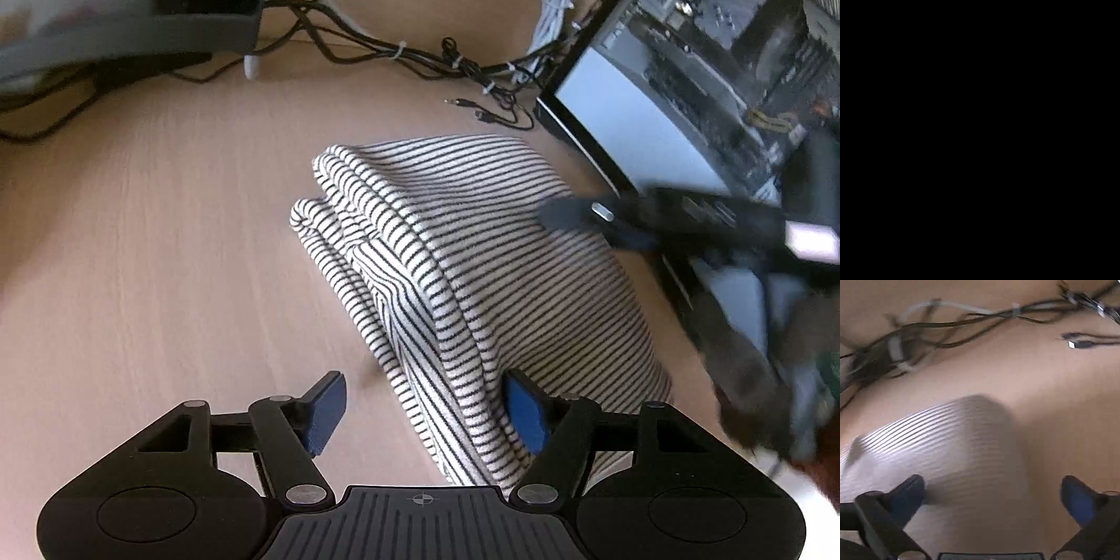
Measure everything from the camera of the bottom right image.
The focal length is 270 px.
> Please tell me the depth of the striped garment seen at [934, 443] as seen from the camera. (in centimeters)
About 14.9 centimeters from the camera.
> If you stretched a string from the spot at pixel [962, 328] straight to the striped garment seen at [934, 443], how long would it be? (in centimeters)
About 29.6 centimeters apart.
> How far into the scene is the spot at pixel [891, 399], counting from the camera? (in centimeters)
I'd say 38.1 centimeters.
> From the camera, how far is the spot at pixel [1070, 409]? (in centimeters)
Approximately 24.1 centimeters.
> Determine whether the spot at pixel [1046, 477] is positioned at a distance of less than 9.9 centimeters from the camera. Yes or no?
no
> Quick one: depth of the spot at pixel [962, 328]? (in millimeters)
400 millimeters from the camera.
